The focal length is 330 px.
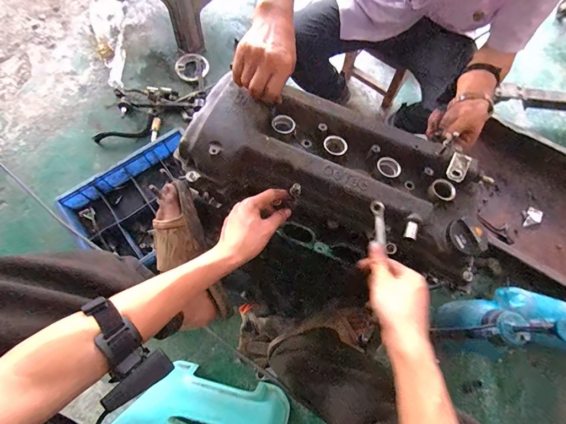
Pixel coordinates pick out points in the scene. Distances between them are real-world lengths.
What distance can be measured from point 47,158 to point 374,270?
1129 mm

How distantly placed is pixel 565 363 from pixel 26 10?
2129 mm

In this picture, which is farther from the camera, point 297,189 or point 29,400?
point 297,189

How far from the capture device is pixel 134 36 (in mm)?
1234

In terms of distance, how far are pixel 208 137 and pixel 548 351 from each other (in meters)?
1.115

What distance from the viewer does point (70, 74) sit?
3.743ft

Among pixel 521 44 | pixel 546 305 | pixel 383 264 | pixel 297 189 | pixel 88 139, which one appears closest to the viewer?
pixel 383 264

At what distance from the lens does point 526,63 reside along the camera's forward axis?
130.8 cm

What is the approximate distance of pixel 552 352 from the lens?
937 millimetres

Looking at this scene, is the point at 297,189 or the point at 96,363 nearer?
the point at 96,363

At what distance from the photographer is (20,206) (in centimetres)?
102.7

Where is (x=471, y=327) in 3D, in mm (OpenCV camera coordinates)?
(443, 273, 768)

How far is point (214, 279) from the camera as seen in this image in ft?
1.341

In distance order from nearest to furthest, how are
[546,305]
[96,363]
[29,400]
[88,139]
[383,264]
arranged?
[29,400]
[96,363]
[383,264]
[546,305]
[88,139]

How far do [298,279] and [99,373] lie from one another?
0.510m

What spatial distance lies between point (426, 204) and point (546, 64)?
132.2cm

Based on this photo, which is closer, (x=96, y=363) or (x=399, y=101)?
(x=96, y=363)

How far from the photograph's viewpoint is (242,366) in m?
0.925

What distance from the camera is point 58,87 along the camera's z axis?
1.136 meters

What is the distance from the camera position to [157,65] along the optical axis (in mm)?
1223

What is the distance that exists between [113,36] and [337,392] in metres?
1.374

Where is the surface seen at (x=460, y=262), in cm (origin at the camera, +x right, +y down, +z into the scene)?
(25.9, 7.4, 47.6)

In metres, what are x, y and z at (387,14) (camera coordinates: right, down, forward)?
(0.271, -0.513, 0.845)
